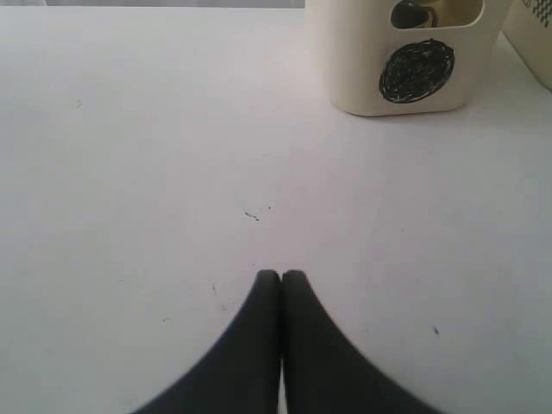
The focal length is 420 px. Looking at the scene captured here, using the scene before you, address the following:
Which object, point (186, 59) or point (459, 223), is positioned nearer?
point (459, 223)

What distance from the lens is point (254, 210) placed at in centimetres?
31.9

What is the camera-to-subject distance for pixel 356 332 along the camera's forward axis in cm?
24.3

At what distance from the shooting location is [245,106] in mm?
431

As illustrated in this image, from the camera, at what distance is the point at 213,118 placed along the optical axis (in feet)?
1.361

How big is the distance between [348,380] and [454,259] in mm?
241

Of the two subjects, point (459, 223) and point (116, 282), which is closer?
point (116, 282)

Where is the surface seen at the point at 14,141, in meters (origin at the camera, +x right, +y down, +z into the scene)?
(-0.236, -0.042, 0.389)

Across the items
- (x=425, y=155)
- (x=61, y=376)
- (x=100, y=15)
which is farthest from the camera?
(x=100, y=15)

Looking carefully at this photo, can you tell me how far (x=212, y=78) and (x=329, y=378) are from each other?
1.445 feet

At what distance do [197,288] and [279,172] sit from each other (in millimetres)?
127

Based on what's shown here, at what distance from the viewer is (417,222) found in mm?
308

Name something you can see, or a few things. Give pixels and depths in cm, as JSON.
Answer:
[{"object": "circle bin", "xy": [405, 61], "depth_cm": 35.5}]

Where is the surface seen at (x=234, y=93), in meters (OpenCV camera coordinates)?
(-0.043, -0.100, 0.450)

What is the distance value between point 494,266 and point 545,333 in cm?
4.9

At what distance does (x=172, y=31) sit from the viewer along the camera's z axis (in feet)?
1.873

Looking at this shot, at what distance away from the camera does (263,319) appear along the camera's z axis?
0.290ft

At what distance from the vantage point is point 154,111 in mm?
426
